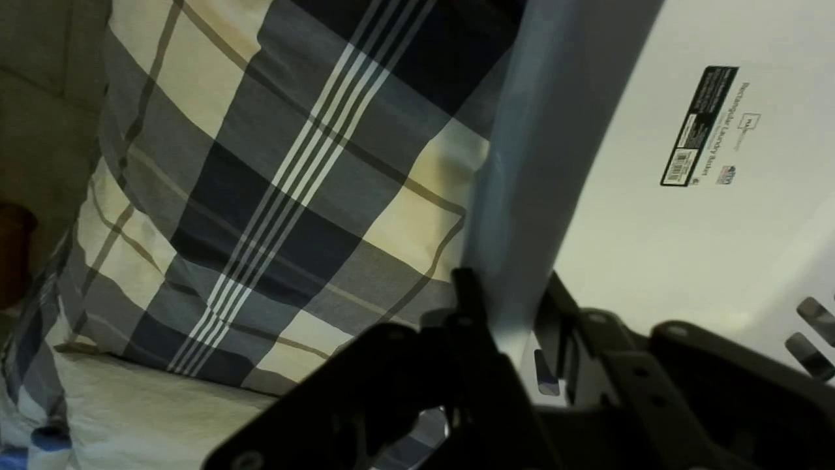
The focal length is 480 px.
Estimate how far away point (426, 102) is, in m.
0.38
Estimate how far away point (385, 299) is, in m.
0.51
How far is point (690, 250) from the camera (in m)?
0.45
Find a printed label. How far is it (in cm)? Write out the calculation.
Location: (698, 126)
Edge pixels: (671, 185), (722, 66)
Span in the image = √((722 − 671)² + (185 − 66)²) = 129 px
Actual span ≈ 10.0 cm
Distance = focal length × actual span / span in the image = 480 × 10.0 / 129 = 37.2 cm
